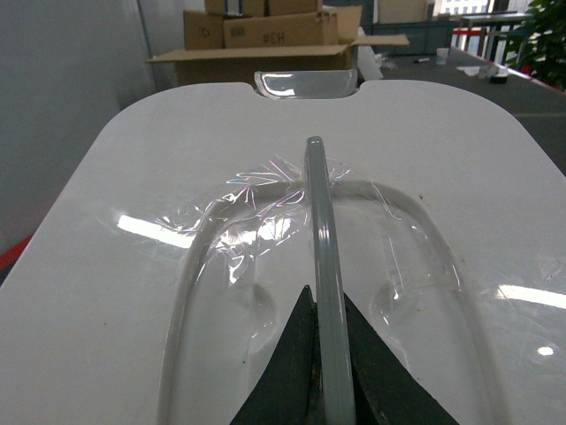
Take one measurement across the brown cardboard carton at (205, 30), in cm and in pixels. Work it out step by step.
Actual size ≈ 10.2 cm
Opposite edges: (184, 30), (222, 30)
Size in the image = 222 - 184 = 38 px
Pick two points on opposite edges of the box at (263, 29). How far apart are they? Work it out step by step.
Actual size ≈ 30.6 cm
Opposite edges: (224, 31), (337, 27)
Size in the image = √((337 - 224)² + (31 - 27)²) = 113 px
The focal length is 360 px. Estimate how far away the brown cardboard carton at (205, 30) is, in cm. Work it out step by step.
Depth = focal length · actual size / size in the image = 360 · 10.2 / 38 = 96.6 cm
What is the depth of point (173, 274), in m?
0.128
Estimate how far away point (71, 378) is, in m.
0.107
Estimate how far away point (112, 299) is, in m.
0.123
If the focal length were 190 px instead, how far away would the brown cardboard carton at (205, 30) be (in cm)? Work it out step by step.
Depth = focal length · actual size / size in the image = 190 · 10.2 / 38 = 51.0 cm
